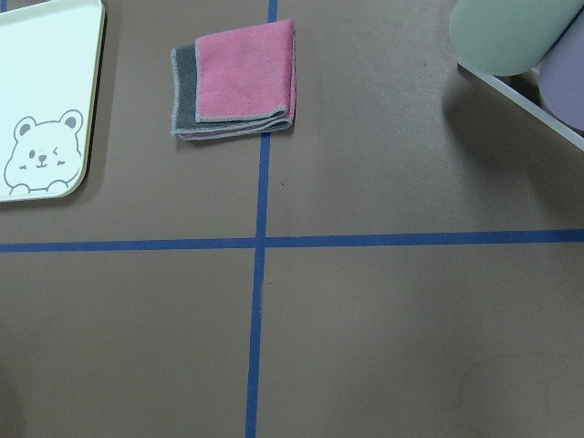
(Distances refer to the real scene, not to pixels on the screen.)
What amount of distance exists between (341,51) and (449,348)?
0.296m

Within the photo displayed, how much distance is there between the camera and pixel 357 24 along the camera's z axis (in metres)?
0.426

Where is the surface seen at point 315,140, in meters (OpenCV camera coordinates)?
(0.023, -0.075, 0.412)

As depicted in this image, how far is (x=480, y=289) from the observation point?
13.51 inches

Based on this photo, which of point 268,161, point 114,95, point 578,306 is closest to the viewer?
point 578,306

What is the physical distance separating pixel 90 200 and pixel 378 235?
321mm

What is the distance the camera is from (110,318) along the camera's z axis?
435 millimetres

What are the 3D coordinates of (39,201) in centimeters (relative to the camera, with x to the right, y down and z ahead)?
(-29.7, -1.9, 49.4)

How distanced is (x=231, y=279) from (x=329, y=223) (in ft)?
0.360

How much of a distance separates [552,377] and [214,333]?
283 millimetres

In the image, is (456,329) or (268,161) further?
(268,161)

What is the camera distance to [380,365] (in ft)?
1.157

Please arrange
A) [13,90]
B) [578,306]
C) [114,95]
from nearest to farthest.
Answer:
[578,306] → [114,95] → [13,90]

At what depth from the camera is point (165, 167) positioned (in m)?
0.455

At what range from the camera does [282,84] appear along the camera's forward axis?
0.416m

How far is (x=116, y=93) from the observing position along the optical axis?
49.7cm

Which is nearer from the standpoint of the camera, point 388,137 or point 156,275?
point 388,137

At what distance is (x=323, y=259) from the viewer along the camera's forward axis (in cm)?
38.5

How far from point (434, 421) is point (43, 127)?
0.532 meters

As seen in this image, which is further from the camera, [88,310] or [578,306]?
[88,310]

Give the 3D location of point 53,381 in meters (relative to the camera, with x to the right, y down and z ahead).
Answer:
(-0.249, 0.172, 0.438)

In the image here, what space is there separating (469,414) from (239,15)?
1.477 feet

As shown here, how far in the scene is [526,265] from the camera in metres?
0.337
